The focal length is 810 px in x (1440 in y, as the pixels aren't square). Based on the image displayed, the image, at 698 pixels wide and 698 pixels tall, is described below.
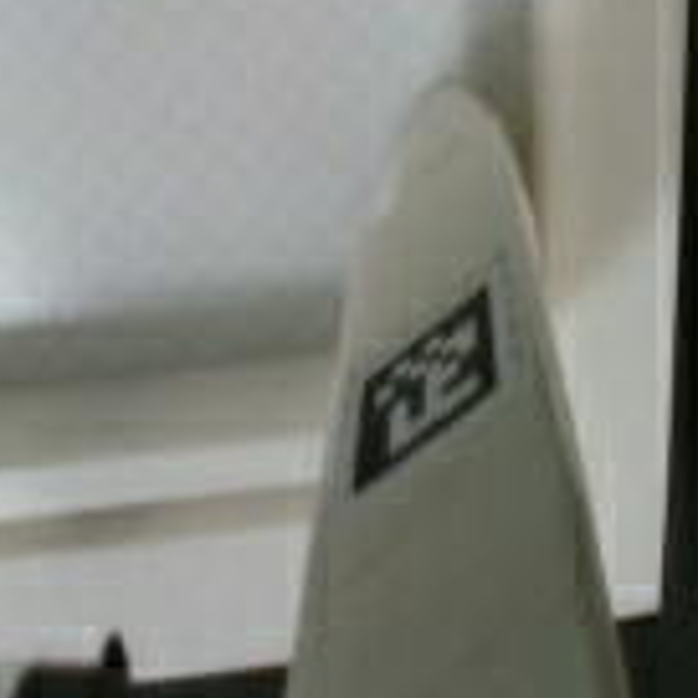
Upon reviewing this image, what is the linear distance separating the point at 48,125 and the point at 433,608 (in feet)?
0.469

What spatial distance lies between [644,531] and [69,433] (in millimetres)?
132

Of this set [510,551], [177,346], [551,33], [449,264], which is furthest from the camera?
[177,346]

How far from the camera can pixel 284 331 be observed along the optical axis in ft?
0.662

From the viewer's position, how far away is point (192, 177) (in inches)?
7.64

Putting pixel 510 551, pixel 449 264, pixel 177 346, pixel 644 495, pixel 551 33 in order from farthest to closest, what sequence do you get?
pixel 177 346, pixel 644 495, pixel 551 33, pixel 449 264, pixel 510 551

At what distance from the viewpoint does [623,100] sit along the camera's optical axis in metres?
0.159

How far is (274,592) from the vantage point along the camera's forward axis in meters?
0.187

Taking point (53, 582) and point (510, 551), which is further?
point (53, 582)

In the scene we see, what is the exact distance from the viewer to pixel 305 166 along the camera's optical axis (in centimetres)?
19.2

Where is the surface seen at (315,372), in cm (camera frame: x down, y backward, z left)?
(0.3, -19.9, 0.8)

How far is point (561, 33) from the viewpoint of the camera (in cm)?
15.7

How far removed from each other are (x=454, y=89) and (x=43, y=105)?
3.70 inches

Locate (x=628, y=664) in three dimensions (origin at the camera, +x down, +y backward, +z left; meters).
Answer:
(0.049, -0.222, -0.078)

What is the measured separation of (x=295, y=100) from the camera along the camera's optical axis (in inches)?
7.44

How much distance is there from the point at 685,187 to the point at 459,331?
0.105 m

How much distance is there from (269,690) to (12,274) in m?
0.090

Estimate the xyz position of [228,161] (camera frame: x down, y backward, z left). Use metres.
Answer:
(-0.025, -0.193, 0.028)

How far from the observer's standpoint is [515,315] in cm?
10.8

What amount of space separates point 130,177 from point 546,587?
0.472 feet

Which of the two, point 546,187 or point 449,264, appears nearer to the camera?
point 449,264

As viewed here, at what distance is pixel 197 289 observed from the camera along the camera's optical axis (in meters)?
0.200

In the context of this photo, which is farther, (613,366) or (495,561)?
(613,366)
